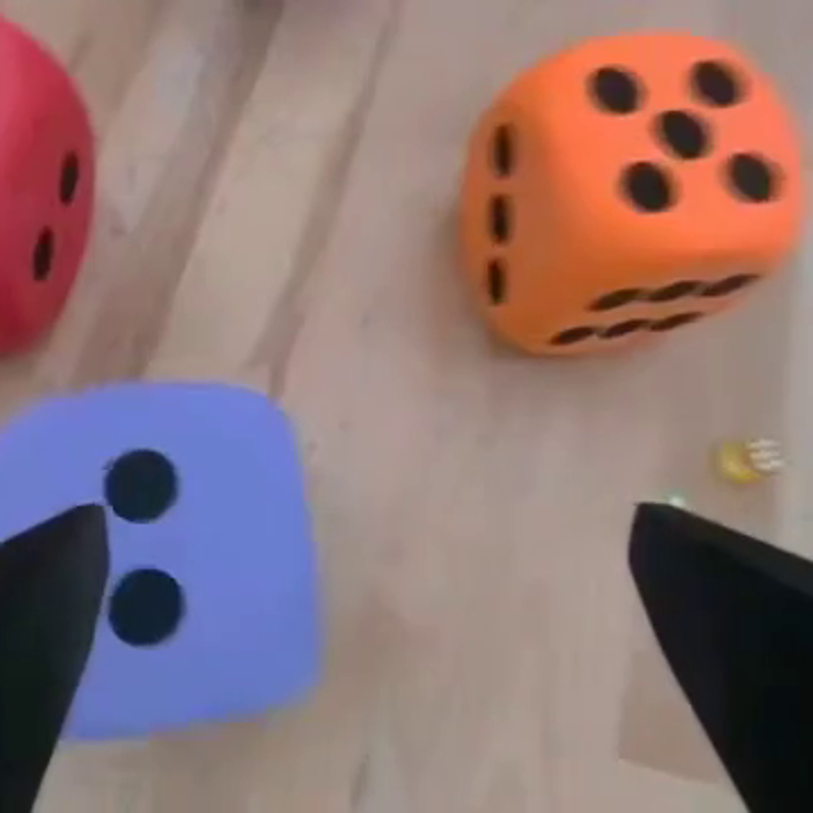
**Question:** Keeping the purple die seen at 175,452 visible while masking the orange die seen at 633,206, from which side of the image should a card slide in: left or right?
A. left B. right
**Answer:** B

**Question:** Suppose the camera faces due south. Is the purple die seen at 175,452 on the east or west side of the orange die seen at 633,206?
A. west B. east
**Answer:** B

